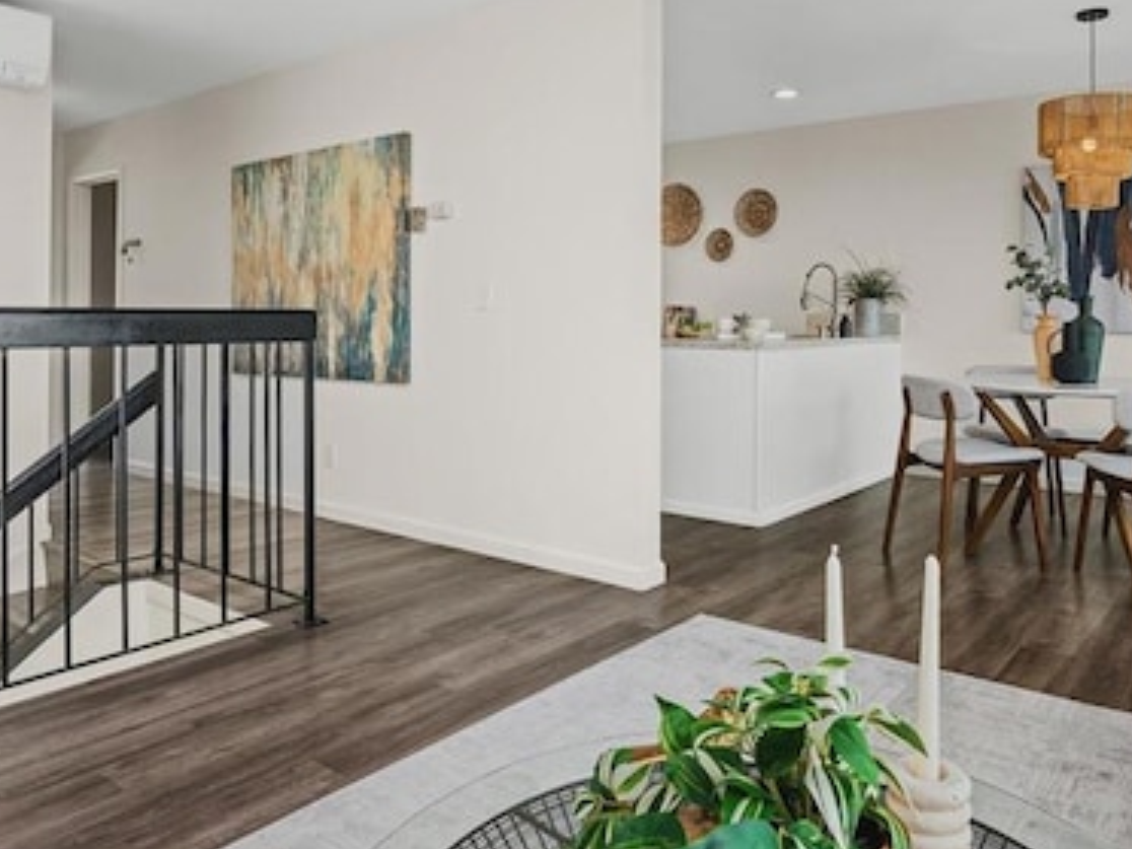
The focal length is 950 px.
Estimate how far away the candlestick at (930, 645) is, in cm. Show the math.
Endpoints: (930, 555), (927, 759)
Physical span ≈ 19.0 cm
Apparent span = sqrt((930 - 927)^2 + (759 - 555)^2) = 204 px
Distance from the camera = focal length * physical span / apparent span = 950 * 19.0 / 204 = 88.5 cm
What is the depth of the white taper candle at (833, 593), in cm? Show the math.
Endpoints: (834, 543), (834, 656)
Physical span ≈ 11.4 cm
Apparent span = 656 - 543 = 113 px
Distance from the camera = focal length * physical span / apparent span = 950 * 11.4 / 113 = 95.8 cm
